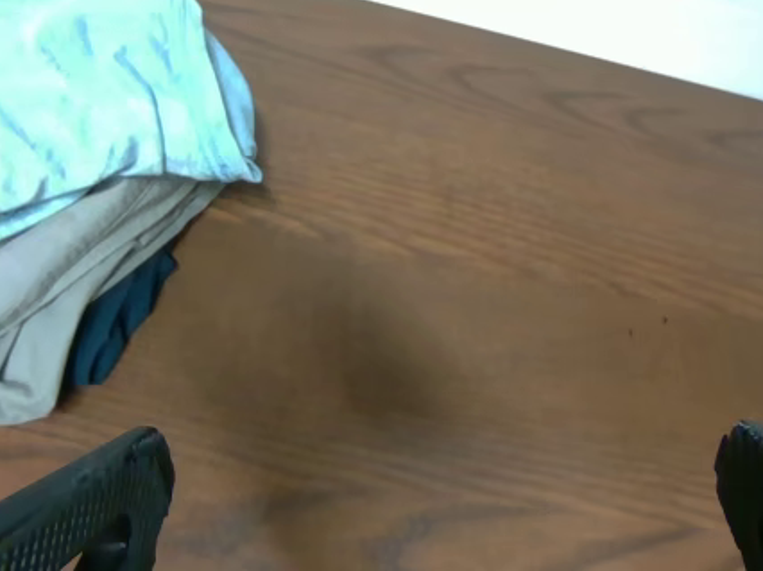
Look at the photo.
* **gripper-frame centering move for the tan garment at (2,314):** Left 0.238 m / down 0.095 m
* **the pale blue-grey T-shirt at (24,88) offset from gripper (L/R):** Left 0.231 m
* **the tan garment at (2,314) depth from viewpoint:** 0.308 m
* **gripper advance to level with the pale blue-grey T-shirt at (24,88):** 0.249 m
